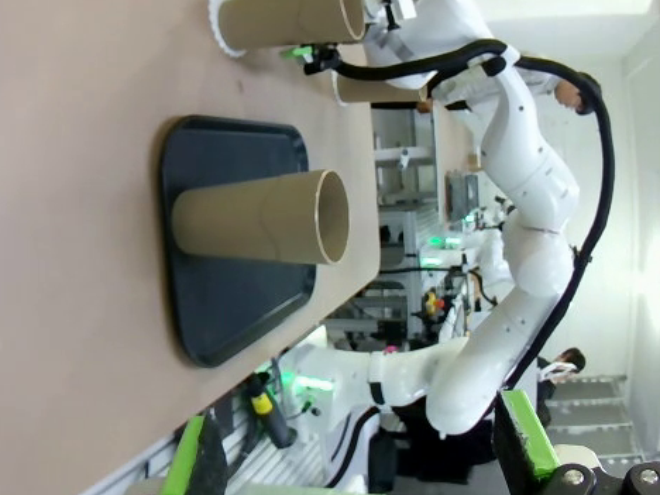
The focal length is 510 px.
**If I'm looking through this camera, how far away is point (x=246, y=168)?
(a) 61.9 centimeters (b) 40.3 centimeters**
a

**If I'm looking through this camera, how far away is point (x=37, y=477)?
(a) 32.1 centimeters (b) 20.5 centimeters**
a

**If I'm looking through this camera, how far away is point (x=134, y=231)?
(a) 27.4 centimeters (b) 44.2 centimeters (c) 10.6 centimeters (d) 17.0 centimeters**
b

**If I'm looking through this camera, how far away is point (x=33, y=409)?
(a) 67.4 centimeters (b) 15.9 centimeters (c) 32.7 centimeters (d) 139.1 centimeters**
c

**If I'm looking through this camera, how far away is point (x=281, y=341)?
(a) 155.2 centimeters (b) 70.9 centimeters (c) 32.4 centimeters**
b

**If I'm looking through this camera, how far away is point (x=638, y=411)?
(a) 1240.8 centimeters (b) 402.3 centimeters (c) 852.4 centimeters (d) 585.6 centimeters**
b

